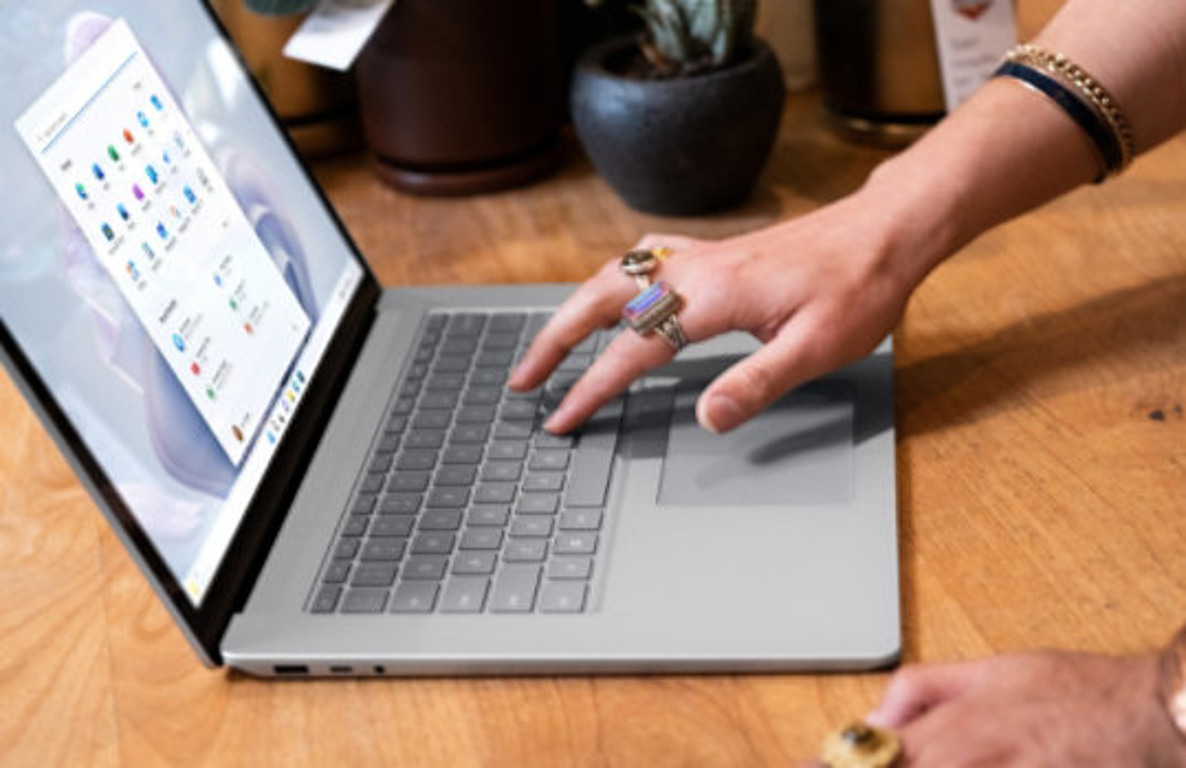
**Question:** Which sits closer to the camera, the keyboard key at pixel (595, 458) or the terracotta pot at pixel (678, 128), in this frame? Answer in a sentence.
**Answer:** In this photo, of the keyboard key at pixel (595, 458) and the terracotta pot at pixel (678, 128), the one closer to the camera is the keyboard key.

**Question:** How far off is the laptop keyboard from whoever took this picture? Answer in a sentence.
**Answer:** The picture puts the laptop keyboard at a depth of 0.903 meters.

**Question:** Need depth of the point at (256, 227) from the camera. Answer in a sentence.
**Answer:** The point at (256, 227) appears at a camera distance of 0.974 meters.

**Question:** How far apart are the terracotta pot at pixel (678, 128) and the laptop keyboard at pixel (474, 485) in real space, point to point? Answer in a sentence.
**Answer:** Between the terracotta pot at pixel (678, 128) and the laptop keyboard at pixel (474, 485), the distance is 0.279 meters.

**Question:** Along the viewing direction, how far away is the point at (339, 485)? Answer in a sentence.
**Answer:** Relative to the camera, the point at (339, 485) sits at a depth of 0.914 meters.

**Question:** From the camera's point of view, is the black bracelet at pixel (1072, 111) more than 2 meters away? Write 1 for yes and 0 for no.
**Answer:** 0

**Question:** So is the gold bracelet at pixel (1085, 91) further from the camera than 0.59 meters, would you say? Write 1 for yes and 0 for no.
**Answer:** 1

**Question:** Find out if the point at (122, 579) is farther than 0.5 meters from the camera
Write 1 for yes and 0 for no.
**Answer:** 1

